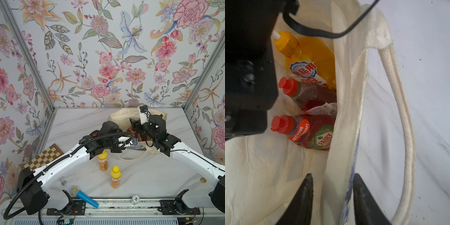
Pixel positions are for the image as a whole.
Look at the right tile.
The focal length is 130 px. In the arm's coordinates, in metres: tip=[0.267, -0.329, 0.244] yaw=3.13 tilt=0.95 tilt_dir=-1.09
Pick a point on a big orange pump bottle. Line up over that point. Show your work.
Big orange pump bottle: at (310, 54)
Going straight down, the gripper lands at: (391, 164)
Error right in the picture ≈ -0.074 m
Error up in the picture ≈ 0.174 m
Picture right, in the arm's axes = (cos(yaw), sin(yaw)) = (cos(3.13), sin(3.13)) = (-1.000, 0.012)
Picture up, in the arm's axes = (-sin(yaw), cos(yaw)) = (-0.012, -1.000)
Move = error right × picture right + error up × picture up = -0.074 × (-1.000, 0.012) + 0.174 × (-0.012, -1.000) = (0.072, -0.175) m
Goal = tip + move = (0.267, -0.329) + (0.072, -0.175) = (0.339, -0.504) m
Length of the move = √(0.072² + (-0.175)²) = 0.189 m
Lined up already (within 0.02 m)? 0.189 ≥ 0.02, so no
